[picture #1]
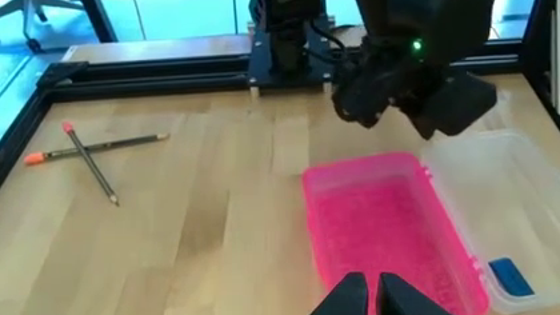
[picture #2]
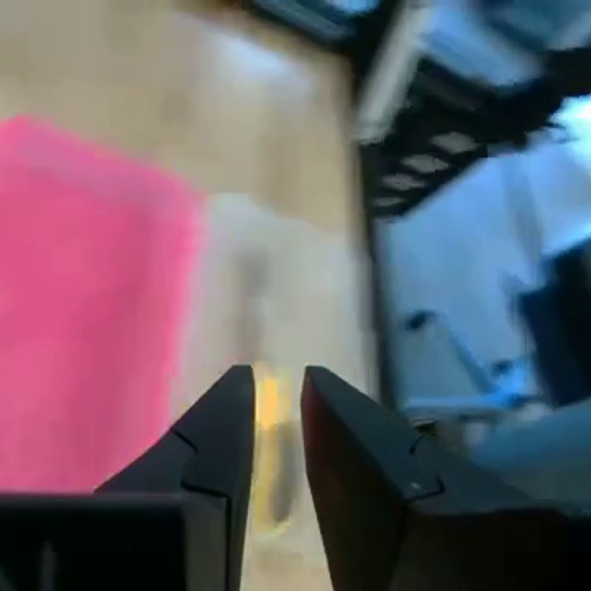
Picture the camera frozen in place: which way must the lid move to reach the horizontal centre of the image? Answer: right
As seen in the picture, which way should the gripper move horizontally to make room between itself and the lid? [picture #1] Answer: left
